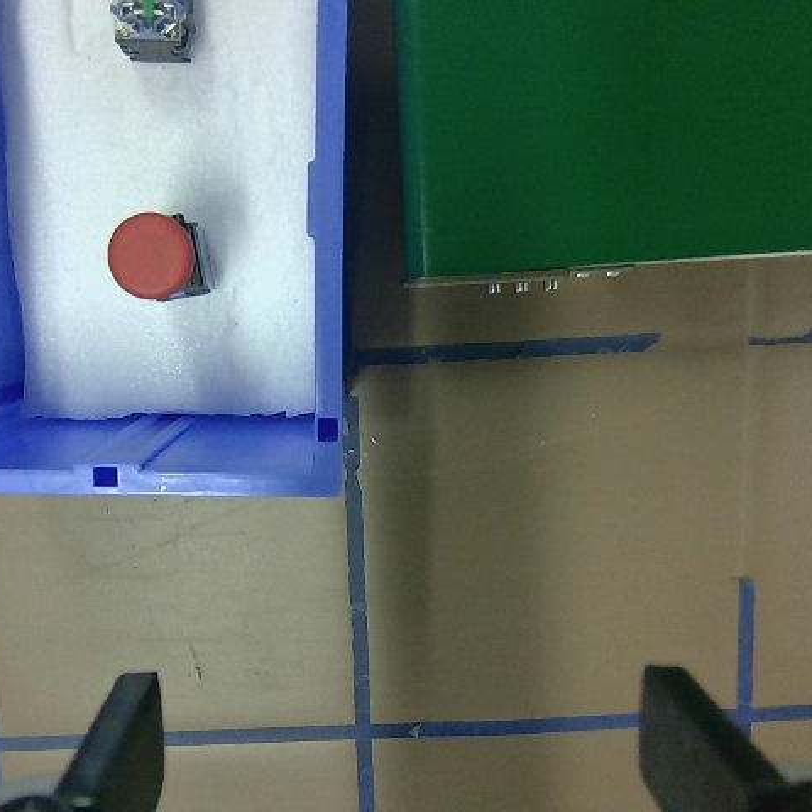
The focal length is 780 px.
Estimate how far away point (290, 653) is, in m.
0.494
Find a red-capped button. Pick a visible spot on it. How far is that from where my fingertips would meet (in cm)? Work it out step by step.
Where the fingertips would meet: at (394, 689), depth ≈ 16.0 cm
Red-capped button: at (151, 249), depth ≈ 35.8 cm
Ahead = object depth - fingertip depth = 35.8 - 16.0 = 19.8 cm
Right of the fingertips ≈ -9.7 cm
Down from the fingertips ≈ -12.9 cm
Distance = √(ahead² + right² + down²) = √(19.8² + (-9.7)² + (-12.9)²) = 25.5 cm
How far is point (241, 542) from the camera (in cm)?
48.4
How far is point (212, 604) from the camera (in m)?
0.490
